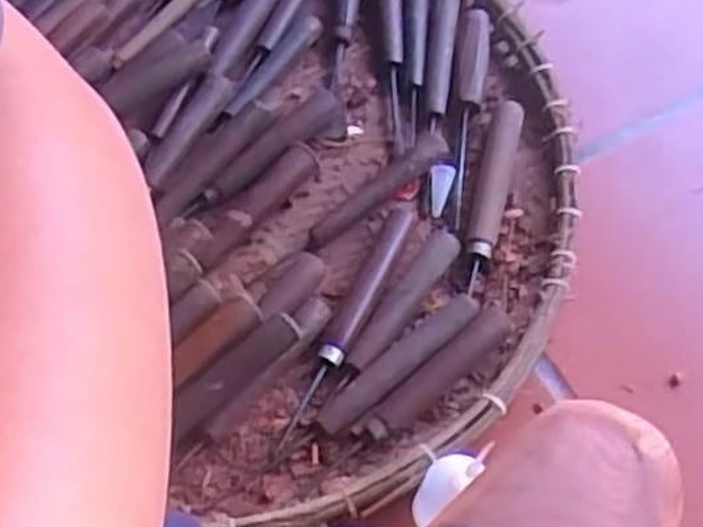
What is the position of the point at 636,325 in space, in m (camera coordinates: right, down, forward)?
(0.170, 0.038, 0.562)

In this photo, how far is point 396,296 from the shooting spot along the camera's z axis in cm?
55.4

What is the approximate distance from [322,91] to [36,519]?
49.0 centimetres

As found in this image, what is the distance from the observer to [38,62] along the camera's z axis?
8.51 inches

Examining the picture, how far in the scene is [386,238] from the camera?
1.901ft

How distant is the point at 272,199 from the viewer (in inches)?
22.74

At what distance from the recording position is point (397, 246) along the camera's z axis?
22.78 inches

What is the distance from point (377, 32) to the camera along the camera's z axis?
63.5 cm

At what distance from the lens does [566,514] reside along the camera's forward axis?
0.21 meters

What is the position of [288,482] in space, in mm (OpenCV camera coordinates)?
(-36, 122, 505)

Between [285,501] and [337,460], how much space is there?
3.8 centimetres

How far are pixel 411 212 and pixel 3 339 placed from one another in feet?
1.42

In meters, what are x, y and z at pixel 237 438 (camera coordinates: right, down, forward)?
(-0.065, 0.099, 0.513)

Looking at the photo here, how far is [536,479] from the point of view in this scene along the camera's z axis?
21.7 centimetres

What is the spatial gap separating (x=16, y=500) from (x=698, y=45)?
64.7 cm

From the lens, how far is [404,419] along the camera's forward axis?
51.7 centimetres
